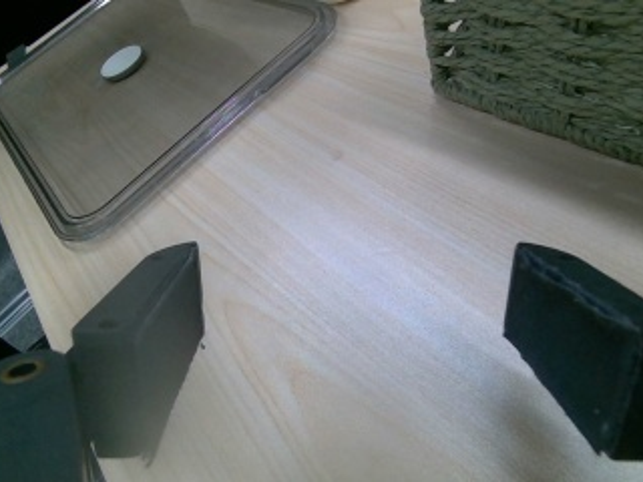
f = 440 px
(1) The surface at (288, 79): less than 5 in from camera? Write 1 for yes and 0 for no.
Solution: 0
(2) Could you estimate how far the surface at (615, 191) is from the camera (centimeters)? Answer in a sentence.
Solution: The camera sees the surface at (615, 191) at a depth of 14.5 cm.
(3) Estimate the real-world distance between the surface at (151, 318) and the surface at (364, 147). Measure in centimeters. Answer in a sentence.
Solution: The segment joining the surface at (151, 318) and the surface at (364, 147) has a length of 14.3 cm.
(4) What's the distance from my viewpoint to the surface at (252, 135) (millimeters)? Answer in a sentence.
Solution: The range from the camera to the surface at (252, 135) is 227 mm.
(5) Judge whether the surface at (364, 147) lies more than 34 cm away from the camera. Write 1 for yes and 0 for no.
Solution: 0
